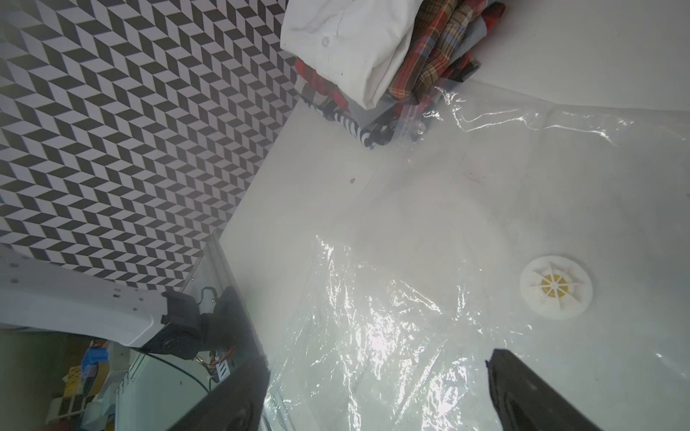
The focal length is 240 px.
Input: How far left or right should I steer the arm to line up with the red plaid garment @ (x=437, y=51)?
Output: right by 0.105 m
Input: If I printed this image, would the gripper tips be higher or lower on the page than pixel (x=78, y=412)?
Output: higher
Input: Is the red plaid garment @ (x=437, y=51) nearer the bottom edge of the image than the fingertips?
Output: no
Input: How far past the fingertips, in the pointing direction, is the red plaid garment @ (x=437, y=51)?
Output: 0.288 m
